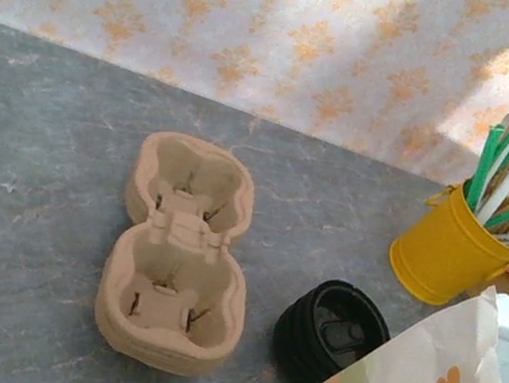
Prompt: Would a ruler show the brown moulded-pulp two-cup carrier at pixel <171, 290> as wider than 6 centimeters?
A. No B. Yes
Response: B

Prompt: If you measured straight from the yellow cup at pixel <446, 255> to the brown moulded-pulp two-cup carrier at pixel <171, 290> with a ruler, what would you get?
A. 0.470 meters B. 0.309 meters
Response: B

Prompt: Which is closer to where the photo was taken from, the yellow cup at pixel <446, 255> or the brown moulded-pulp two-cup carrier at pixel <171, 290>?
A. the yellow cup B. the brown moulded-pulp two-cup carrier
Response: B

